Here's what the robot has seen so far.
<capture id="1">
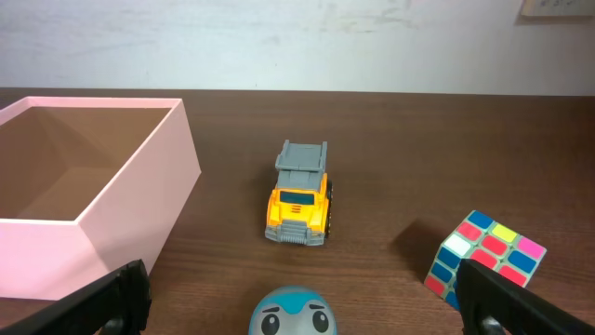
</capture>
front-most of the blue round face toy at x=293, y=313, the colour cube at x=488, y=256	The blue round face toy.
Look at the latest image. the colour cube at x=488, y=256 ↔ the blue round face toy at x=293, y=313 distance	14.9 centimeters.
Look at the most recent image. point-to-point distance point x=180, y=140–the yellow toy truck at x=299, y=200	15.6 centimeters.
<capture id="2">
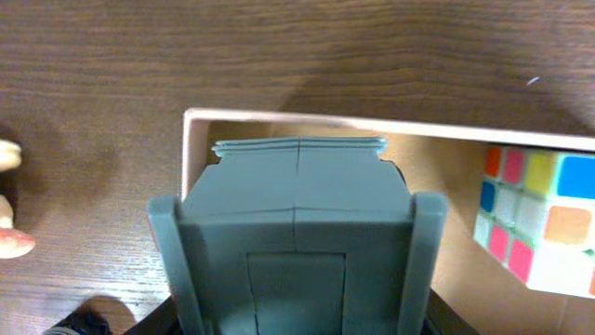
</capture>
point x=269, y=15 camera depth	18.1 centimeters.
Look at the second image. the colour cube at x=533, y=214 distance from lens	12.6 centimeters.
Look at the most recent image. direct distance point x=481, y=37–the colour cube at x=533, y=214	9.8 centimeters.
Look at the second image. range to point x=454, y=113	17.1 centimeters.
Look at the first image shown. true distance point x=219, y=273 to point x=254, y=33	44.0 centimeters.
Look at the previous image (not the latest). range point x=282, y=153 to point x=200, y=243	12.2 centimeters.
